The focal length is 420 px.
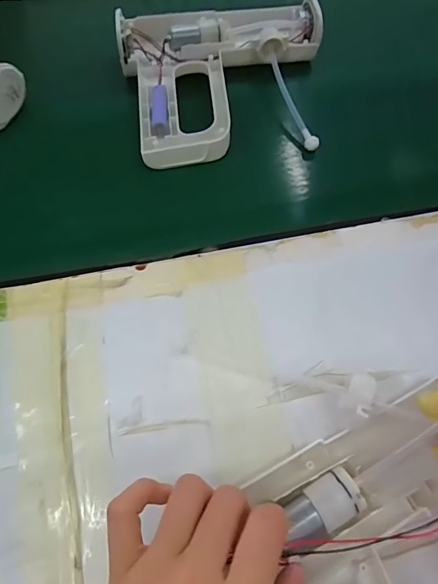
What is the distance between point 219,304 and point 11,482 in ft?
0.597

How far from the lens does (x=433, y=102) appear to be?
90.1 cm

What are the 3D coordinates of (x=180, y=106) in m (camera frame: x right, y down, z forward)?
(-0.037, -0.180, 0.411)

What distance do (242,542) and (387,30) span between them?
3.196 feet

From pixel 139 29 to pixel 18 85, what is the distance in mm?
142

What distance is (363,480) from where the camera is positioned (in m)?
0.255

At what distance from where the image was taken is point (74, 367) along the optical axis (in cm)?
30.0

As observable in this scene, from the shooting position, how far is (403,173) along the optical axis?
1.018 metres

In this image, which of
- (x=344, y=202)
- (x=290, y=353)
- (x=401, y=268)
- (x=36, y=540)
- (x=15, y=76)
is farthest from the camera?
(x=344, y=202)

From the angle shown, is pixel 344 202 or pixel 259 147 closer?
pixel 259 147

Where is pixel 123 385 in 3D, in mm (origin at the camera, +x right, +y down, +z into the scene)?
(-66, 65, 294)

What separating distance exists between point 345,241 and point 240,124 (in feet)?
0.598

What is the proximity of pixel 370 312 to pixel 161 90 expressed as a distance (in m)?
0.288

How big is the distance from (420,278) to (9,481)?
1.102 feet

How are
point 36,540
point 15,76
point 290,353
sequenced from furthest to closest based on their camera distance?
point 15,76 > point 290,353 > point 36,540

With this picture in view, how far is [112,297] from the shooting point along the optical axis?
0.324 metres

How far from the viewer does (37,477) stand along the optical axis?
0.886 feet

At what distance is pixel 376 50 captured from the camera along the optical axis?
2.909 feet

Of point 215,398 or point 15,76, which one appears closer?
point 215,398

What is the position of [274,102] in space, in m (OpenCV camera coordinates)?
(0.058, -0.196, 0.437)

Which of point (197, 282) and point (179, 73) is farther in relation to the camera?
point (179, 73)

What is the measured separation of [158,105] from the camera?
0.406m

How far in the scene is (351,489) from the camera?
239mm
